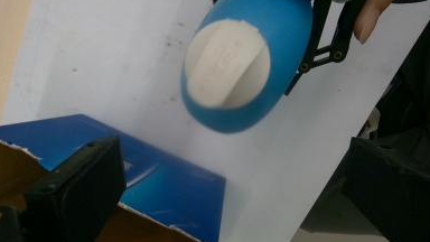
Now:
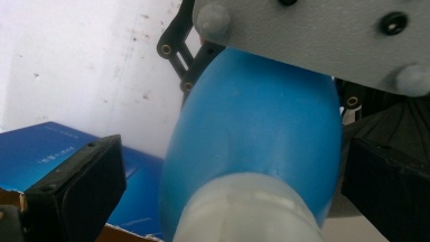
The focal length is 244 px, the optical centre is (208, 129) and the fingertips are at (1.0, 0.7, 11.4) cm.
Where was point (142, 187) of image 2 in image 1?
[162, 184]
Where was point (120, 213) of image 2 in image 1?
[146, 203]
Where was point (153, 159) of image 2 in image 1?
[175, 159]
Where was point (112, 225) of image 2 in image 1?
[140, 213]
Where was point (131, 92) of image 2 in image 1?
[159, 93]
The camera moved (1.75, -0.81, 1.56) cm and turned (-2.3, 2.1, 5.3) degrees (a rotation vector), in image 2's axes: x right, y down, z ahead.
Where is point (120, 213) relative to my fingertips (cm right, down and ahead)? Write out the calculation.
In image 1: (146, 203)
Lens distortion: small
Without the rotation = (146, 203) rotated by (2.3, -2.1, -5.3) degrees = (144, 199)
Shift in x = 144 - 120 = 24 px
Pixels from centre = 144 - 208 = -64 px
Depth = (focal length * move right - pixels from centre * move ahead) / shift = (244 * 1.75 - (-64) * 1.56) / 24 = (427 - (-99.84)) / 24 = 526.84 / 24 = 22.0 cm
Right of the camera = (x - centre x) * depth / focal length = (120 - 208) * 22.0 / 244 = -7.9 cm
Down from the camera = (y - centre y) * depth / focal length = (213 - 129) * 22.0 / 244 = 7.6 cm
Offset = (right, down, depth) - fingertips = (-7.9, 7.6, 22.0) - (1.0, 0.7, 11.4) = (-8.9, 6.9, 10.6) cm
Is that point where the fingertips would close? no
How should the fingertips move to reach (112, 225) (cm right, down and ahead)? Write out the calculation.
In image 1: (140, 213)
Lens distortion: small
Without the rotation = (140, 213) rotated by (2.3, -2.1, -5.3) degrees = (139, 209)
Shift in x = 139 - 112 = 27 px
Pixels from centre = 139 - 208 = -69 px
Depth = (focal length * move right - pixels from centre * move ahead) / shift = (244 * 1.75 - (-69) * 1.56) / 27 = (427 - (-107.64)) / 27 = 534.64 / 27 = 19.8 cm
Right of the camera ≈ -7.9 cm
Down from the camera ≈ 7.9 cm
Offset = (right, down, depth) - fingertips = (-7.9, 7.9, 19.8) - (1.0, 0.7, 11.4) = (-8.9, 7.2, 8.4) cm
Is that point where the fingertips would close? no
